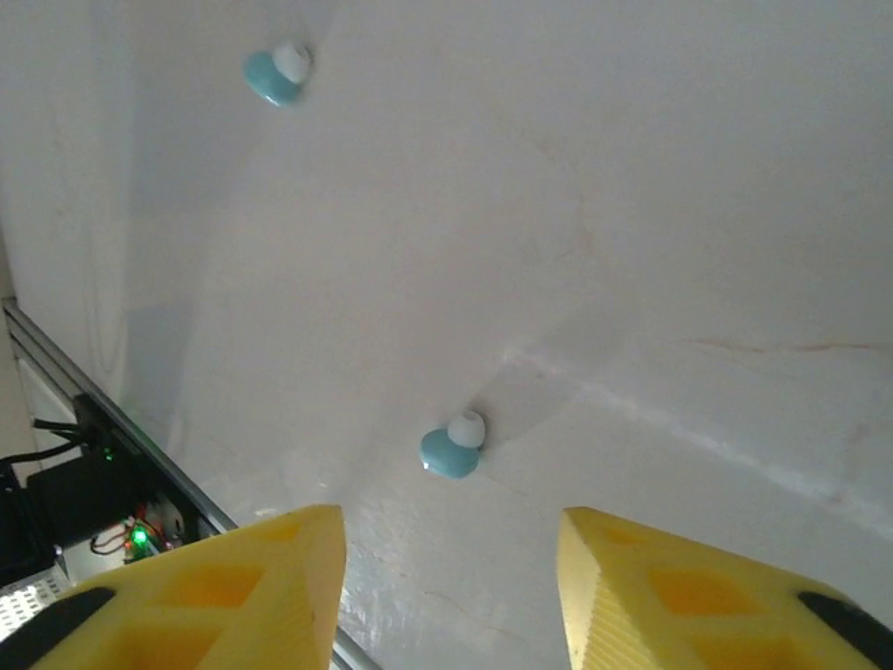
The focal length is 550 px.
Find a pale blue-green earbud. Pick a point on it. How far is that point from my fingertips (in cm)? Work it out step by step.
Where the fingertips would meet: at (451, 531), depth: about 9.4 cm
Pale blue-green earbud: at (451, 450), depth: about 18.1 cm
Ahead = object depth - fingertip depth = 18.1 - 9.4 = 8.7 cm
Right of the fingertips: about 0.1 cm
Down from the fingertips: about 0.4 cm
Distance = sqrt(ahead^2 + right^2 + down^2) = sqrt(8.7^2 + 0.1^2 + 0.4^2) = 8.7 cm
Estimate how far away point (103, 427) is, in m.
0.445
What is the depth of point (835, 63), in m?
0.101
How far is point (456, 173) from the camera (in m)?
0.163
